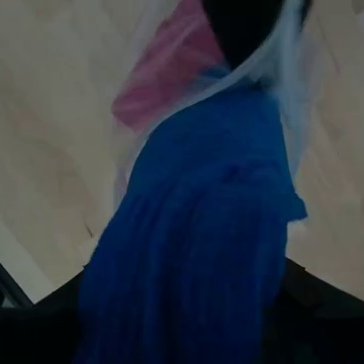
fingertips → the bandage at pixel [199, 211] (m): 0.037
